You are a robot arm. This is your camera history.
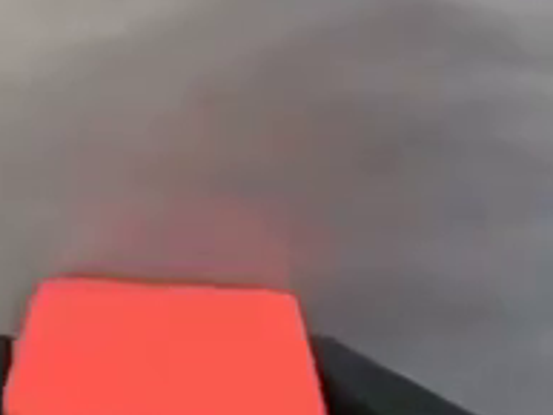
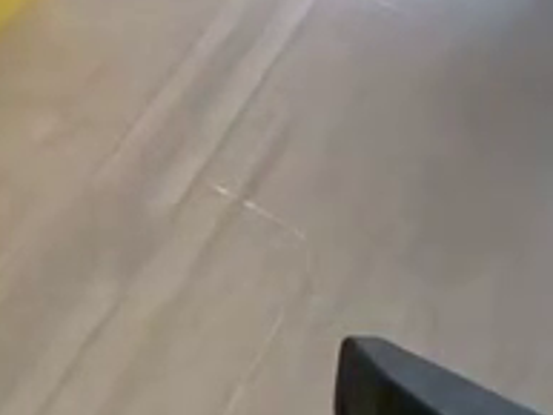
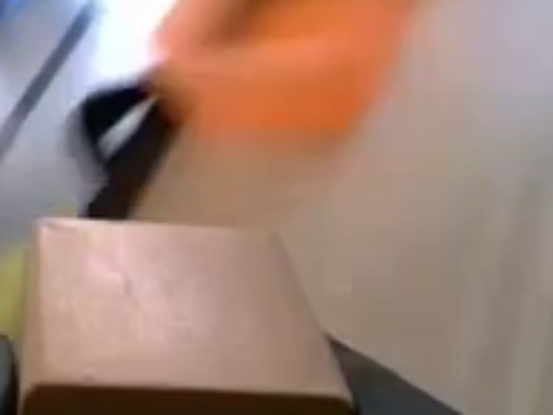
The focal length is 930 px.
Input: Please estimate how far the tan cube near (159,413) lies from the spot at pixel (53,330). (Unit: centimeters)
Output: 1.3 cm
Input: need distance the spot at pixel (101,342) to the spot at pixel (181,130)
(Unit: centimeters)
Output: 51.9 cm
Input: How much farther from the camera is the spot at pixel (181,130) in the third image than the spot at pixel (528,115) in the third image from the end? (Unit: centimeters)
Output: 49.2 cm
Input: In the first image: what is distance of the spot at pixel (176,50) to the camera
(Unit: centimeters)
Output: 10.1 cm
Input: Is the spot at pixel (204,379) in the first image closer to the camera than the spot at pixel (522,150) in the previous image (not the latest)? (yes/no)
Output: Yes
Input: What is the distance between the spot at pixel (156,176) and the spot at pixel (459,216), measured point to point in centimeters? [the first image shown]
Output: 3.4 cm
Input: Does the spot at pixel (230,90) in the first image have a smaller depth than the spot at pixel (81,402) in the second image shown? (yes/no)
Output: Yes
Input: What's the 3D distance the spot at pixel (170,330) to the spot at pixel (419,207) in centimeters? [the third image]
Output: 40.9 cm
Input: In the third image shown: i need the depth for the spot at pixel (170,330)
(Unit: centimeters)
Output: 8.9 cm
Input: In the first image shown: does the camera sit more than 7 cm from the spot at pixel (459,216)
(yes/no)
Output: Yes
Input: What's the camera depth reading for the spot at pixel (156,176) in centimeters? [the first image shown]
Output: 10.5 cm
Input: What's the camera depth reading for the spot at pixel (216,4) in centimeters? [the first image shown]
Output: 9.9 cm
